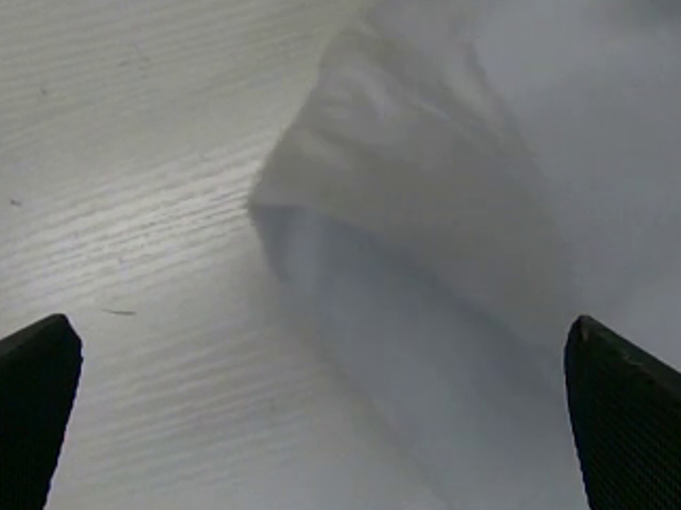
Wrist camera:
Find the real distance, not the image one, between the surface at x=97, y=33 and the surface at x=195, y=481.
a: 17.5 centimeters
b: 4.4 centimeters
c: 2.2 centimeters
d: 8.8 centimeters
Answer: a
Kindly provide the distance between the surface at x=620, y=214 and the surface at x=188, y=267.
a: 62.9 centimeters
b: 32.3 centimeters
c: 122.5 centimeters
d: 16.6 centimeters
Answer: d
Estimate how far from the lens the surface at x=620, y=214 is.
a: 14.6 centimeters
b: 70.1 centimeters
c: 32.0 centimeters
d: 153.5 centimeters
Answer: c
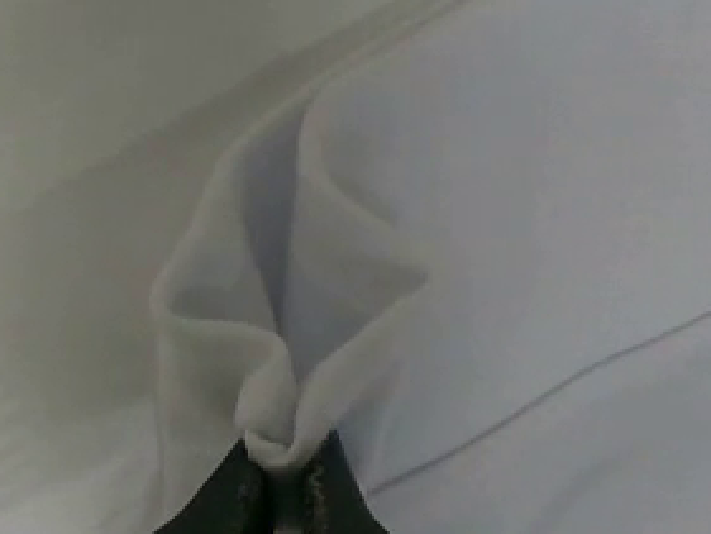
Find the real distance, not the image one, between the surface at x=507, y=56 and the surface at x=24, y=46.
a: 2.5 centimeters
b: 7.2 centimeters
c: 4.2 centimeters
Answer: b
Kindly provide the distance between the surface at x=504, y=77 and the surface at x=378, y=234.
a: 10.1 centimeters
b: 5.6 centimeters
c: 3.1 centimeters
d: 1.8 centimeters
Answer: c
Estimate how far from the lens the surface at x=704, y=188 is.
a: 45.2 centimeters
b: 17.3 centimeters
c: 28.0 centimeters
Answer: b
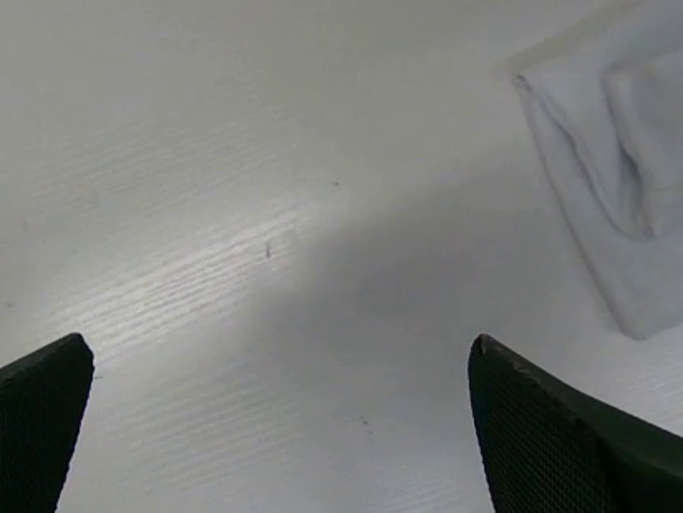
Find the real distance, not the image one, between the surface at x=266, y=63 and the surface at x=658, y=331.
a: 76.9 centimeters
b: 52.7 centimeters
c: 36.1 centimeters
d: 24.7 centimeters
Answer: d
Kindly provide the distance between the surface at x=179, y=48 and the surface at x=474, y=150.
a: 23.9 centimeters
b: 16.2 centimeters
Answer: b
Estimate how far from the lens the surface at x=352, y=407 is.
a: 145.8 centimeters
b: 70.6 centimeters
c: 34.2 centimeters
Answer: c
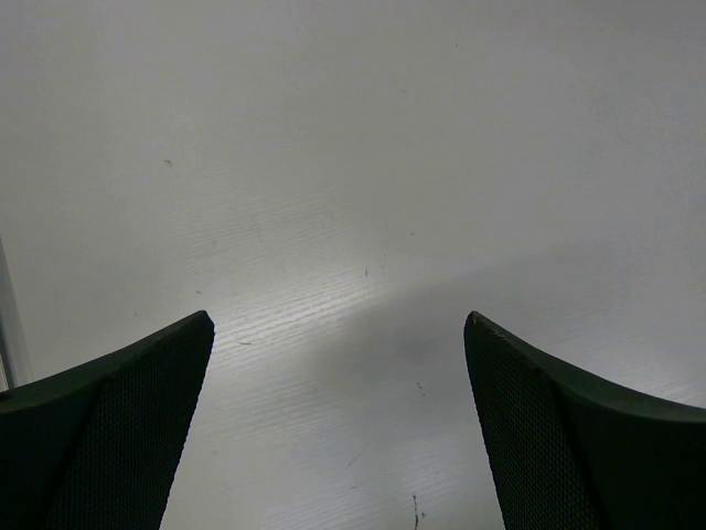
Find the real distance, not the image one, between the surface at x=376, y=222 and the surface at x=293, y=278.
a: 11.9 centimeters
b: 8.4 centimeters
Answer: b
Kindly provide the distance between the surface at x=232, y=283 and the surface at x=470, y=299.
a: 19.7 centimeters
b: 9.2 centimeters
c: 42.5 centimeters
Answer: a
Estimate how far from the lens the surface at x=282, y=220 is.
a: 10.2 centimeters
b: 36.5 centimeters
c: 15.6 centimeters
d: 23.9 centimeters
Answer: b
